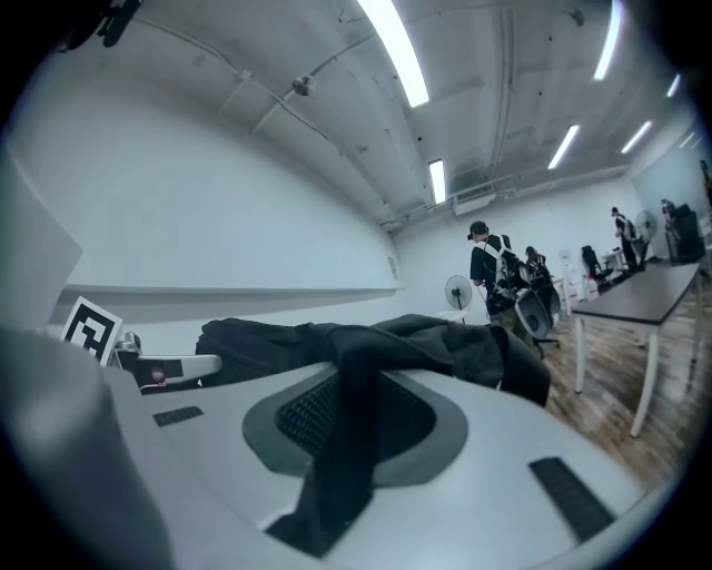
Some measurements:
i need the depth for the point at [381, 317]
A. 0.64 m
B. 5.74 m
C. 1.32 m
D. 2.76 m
D
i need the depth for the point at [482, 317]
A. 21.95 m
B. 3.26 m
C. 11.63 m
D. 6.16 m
B
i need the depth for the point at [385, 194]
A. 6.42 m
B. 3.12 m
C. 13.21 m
B
